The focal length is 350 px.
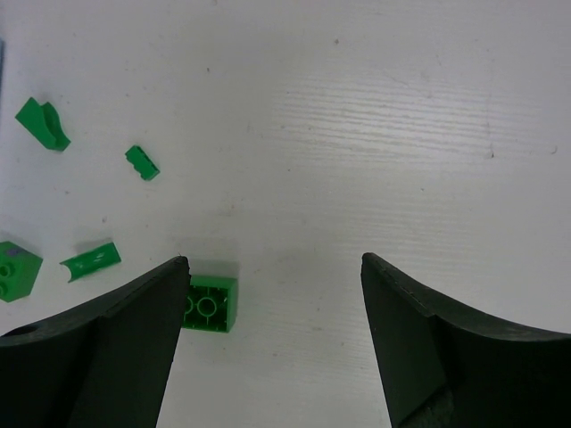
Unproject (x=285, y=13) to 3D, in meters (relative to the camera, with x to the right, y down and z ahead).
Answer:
(-0.001, -0.132, 0.228)

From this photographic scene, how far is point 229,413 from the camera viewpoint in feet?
0.85

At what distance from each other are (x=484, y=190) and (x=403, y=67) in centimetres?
9.5

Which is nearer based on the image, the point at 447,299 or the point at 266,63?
the point at 447,299

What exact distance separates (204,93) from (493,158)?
0.20 metres

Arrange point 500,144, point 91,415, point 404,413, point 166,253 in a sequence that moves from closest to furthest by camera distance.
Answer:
1. point 91,415
2. point 404,413
3. point 500,144
4. point 166,253

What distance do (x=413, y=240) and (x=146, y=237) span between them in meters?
0.19

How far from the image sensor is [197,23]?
235 mm

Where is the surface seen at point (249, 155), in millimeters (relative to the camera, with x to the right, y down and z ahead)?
(-26, -41, 240)

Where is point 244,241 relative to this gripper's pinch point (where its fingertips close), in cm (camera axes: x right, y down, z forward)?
(-2.4, -0.2, 9.7)

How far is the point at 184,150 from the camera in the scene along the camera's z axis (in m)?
0.24

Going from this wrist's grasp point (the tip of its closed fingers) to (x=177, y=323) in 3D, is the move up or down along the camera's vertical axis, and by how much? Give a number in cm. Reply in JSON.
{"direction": "down", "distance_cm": 2.1}

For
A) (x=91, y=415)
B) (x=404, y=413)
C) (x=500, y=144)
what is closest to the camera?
(x=91, y=415)

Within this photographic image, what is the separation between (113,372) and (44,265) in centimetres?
22.7

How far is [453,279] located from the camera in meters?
0.23

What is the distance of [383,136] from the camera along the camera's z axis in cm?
23.0

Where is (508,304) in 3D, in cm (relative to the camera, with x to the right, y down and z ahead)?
(14.7, 5.9, 23.2)

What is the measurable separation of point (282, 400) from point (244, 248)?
0.377 ft

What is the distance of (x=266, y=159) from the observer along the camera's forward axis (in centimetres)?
23.9

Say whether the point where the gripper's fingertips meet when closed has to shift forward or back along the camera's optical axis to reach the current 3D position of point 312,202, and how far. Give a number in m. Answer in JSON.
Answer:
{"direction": "forward", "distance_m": 0.089}

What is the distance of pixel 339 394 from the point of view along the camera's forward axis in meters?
0.25

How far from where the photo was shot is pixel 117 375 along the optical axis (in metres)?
0.09

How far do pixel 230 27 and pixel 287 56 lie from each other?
4.3cm

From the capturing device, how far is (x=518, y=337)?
0.06m

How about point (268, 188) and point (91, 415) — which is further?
point (268, 188)

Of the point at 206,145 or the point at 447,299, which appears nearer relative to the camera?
the point at 447,299

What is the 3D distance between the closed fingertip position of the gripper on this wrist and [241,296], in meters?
0.11
